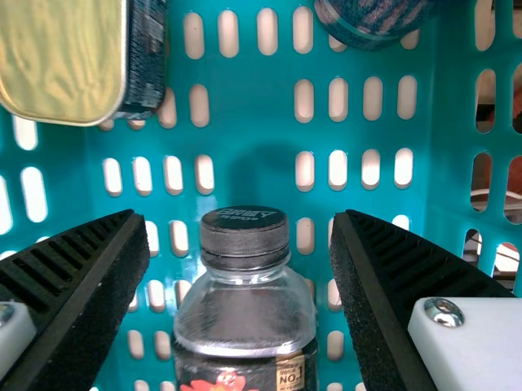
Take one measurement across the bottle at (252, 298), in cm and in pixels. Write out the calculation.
True size ≈ 5.8 cm
Endpoints: (184, 298), (311, 298)
Size in the image = 311 - 184 = 127 px
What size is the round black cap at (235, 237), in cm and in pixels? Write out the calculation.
True size ≈ 3.8 cm
Endpoints: (200, 237), (288, 237)
Size in the image = 288 - 200 = 88 px
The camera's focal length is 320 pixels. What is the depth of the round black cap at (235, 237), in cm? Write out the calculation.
Depth = focal length · true size / size in the image = 320 · 3.8 / 88 = 13.8 cm
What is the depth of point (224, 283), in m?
0.136
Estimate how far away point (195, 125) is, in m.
0.172
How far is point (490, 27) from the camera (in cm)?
12.7
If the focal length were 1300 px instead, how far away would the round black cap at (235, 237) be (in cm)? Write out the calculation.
Depth = focal length · true size / size in the image = 1300 · 3.8 / 88 = 56.1 cm
